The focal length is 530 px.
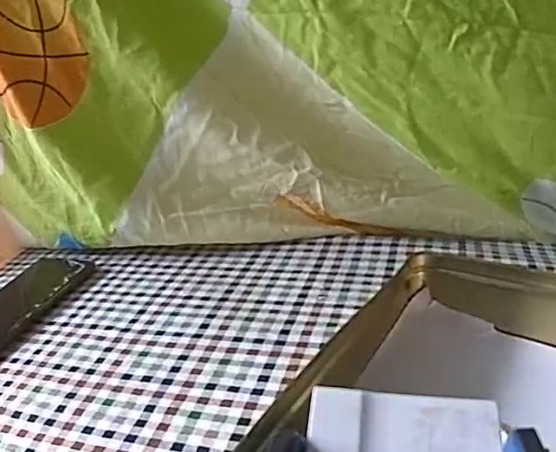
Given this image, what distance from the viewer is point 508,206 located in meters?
0.403

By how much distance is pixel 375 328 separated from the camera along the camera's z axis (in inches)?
10.46

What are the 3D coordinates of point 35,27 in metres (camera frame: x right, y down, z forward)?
(-0.212, -0.170, 0.394)

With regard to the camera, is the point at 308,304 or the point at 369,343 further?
the point at 308,304

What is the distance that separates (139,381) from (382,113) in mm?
254

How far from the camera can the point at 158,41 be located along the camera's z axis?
0.396 meters

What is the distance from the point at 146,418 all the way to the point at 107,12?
0.999 feet

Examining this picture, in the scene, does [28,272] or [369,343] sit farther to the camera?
[28,272]

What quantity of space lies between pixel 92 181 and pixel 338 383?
0.293 m

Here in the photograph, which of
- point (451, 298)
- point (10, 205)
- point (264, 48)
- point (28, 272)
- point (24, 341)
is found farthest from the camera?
point (10, 205)

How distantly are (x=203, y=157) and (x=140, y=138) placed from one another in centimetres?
5.5

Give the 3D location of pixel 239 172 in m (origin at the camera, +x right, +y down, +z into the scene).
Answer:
(-0.032, -0.043, 0.430)

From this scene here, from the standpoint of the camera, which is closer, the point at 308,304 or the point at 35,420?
the point at 35,420

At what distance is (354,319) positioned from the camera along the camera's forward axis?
245mm

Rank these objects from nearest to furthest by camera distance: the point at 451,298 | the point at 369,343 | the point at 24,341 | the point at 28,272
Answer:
1. the point at 369,343
2. the point at 451,298
3. the point at 24,341
4. the point at 28,272

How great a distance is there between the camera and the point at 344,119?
40.0 centimetres

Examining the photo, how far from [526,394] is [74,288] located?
350mm

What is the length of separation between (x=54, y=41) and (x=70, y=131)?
78 mm

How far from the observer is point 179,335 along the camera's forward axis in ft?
1.108

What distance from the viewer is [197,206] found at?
1.450ft

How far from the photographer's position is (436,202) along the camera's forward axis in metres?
0.419

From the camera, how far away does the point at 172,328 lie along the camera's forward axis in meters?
0.346

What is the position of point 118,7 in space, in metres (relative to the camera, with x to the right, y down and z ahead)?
(-0.134, -0.175, 0.386)
